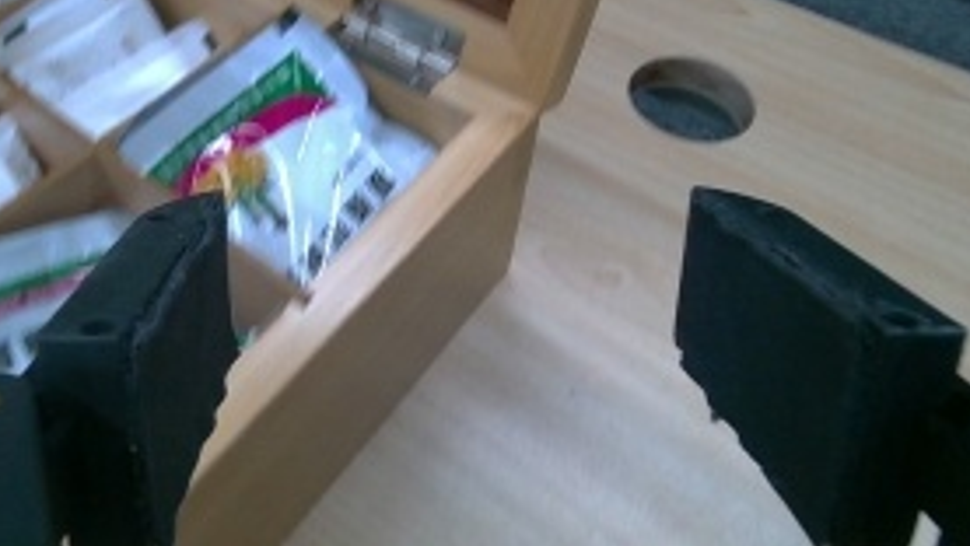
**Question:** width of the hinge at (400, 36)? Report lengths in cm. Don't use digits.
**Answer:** two centimetres

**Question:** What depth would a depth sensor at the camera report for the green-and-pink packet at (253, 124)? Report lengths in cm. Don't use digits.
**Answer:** twenty-one centimetres

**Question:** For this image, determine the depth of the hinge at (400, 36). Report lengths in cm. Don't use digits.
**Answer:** twenty-two centimetres

